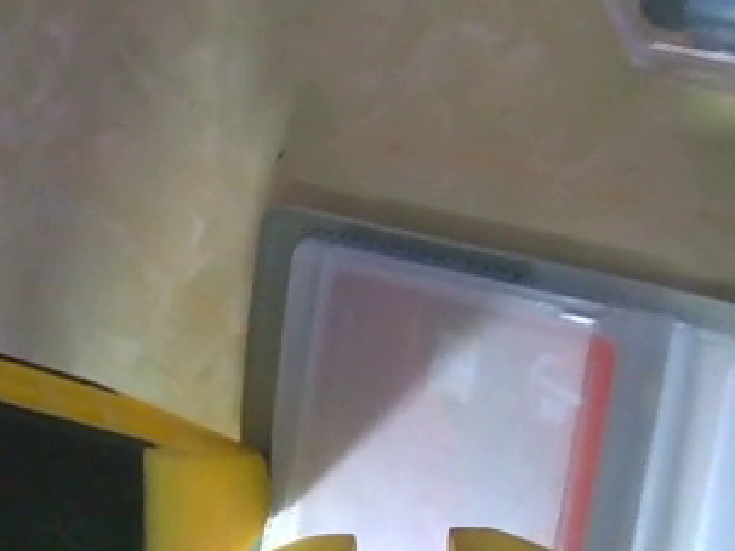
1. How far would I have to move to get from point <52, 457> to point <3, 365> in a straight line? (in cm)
That's roughly 4.1 cm.
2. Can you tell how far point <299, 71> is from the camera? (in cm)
Point <299, 71> sits about 18.9 cm away.
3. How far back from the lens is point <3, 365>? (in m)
Its depth is about 0.183 m.
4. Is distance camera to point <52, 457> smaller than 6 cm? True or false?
false
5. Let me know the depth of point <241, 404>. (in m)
Estimated at 0.202 m.
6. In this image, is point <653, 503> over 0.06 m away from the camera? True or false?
true
